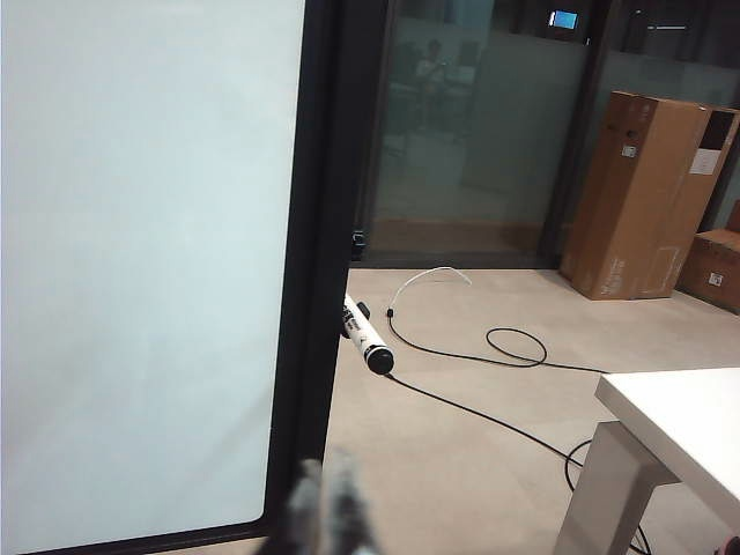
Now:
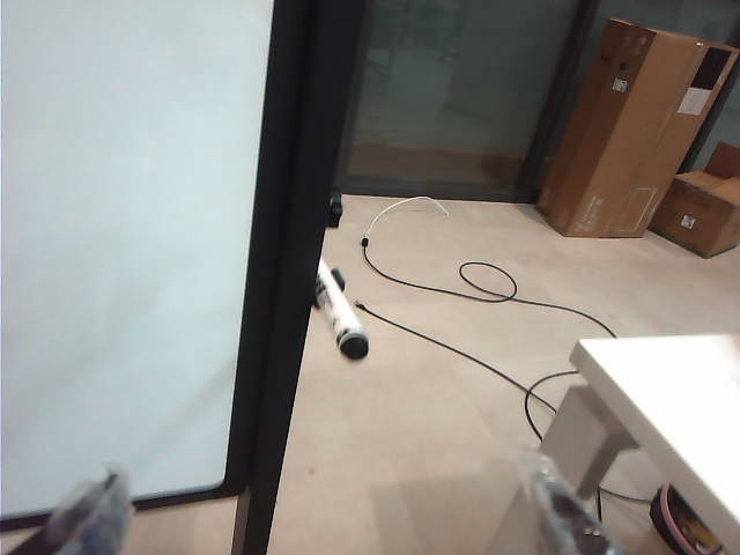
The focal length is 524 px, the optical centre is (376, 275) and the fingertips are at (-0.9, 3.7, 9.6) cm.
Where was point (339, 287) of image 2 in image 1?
[364, 316]
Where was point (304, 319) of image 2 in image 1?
[334, 344]
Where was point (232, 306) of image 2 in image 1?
[268, 335]
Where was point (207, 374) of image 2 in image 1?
[244, 404]
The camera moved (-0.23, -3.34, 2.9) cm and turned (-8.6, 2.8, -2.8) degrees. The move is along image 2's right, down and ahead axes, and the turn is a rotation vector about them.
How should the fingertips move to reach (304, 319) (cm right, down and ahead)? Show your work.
Same point in image 1: (334, 344)
Lens distortion: small
Without the rotation = (334, 344) rotated by (8.6, -2.8, 2.8) degrees = (307, 262)
Shift in y = 262 - 319 = -57 px
Pixels from centre = 262 - 275 = -13 px
Depth = (focal length * move down - pixels from centre * move ahead) / shift = (524 * (-3.34) - (-13) * 2.9) / (-57) = (-1750.16 - (-37.7)) / (-57) = -1712.46 / (-57) = 30.0 cm
Right of the camera = (x - centre x) * depth / focal length = (304 - 376) * 30.0 / 524 = -4.1 cm
Down from the camera = (y - centre y) * depth / focal length = (319 - 275) * 30.0 / 524 = 2.5 cm
Offset = (right, down, depth) - fingertips = (-4.1, 2.5, 30.0) - (-0.9, 3.7, 9.6) = (-3.2, -1.2, 20.4) cm
Between the fingers? no
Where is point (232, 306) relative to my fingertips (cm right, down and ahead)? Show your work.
Same point in image 1: (268, 335)
Lens distortion: small
Without the rotation = (268, 335) rotated by (8.6, -2.8, 2.8) degrees = (241, 250)
Shift in y = 250 - 306 = -56 px
Pixels from centre = 250 - 275 = -25 px
Depth = (focal length * move down - pixels from centre * move ahead) / shift = (524 * (-3.34) - (-25) * 2.9) / (-56) = (-1750.16 - (-72.5)) / (-56) = -1677.66 / (-56) = 30.0 cm
Right of the camera = (x - centre x) * depth / focal length = (232 - 376) * 30.0 / 524 = -8.2 cm
Down from the camera = (y - centre y) * depth / focal length = (306 - 275) * 30.0 / 524 = 1.8 cm
Offset = (right, down, depth) - fingertips = (-8.2, 1.8, 30.0) - (-0.9, 3.7, 9.6) = (-7.3, -1.9, 20.4) cm
Between the fingers? no
